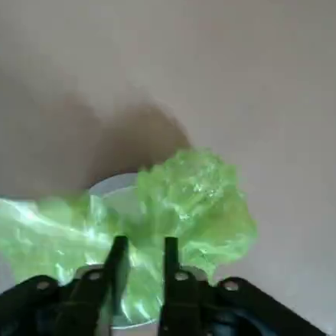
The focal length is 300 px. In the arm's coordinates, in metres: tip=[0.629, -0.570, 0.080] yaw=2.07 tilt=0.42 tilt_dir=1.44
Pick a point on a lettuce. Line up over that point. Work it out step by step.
Lettuce: at (205, 206)
Where the gripper would land: (146, 249)
Gap right in the image ≈ 0.037 m
Gap up in the image ≈ 0.016 m
Image right, in the arm's axes = (cos(yaw), sin(yaw)) = (cos(2.07), sin(2.07)) = (-0.479, 0.878)
Image up, in the arm's axes = (-sin(yaw), cos(yaw)) = (-0.878, -0.479)
Move = gap right × image right + gap up × image up = 0.037 × (-0.479, 0.878) + 0.016 × (-0.878, -0.479) = (-0.032, 0.025) m
Goal = tip + move = (0.629, -0.570) + (-0.032, 0.025) = (0.597, -0.545) m
Distance to move = √((-0.032)² + 0.025²) = 0.041 m
Lined up to begin with (within 0.02 m)? 0.041 ≥ 0.02, so no
